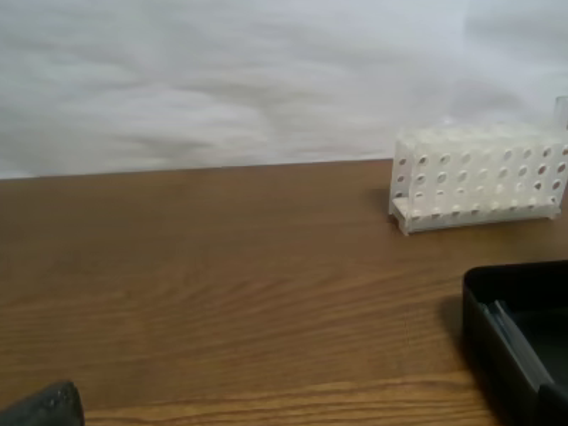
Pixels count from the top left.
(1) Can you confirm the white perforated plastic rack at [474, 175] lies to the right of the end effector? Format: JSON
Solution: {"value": true}
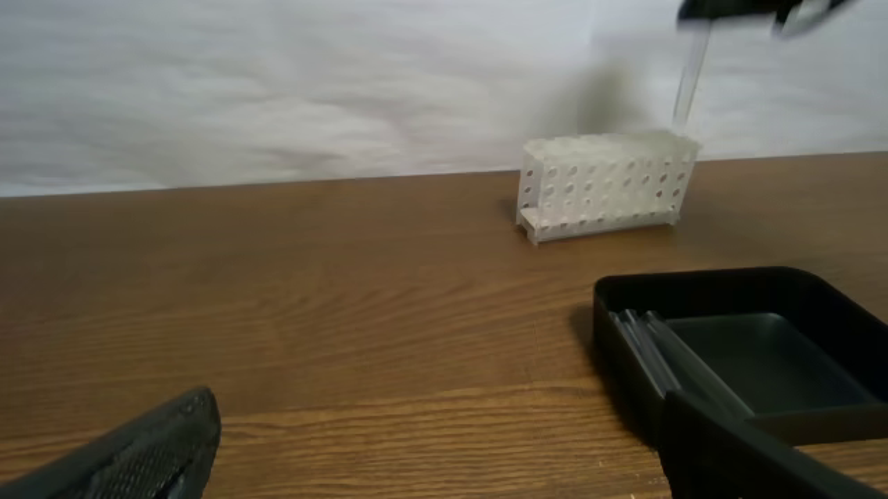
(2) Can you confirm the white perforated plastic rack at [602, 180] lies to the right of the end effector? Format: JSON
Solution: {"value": true}
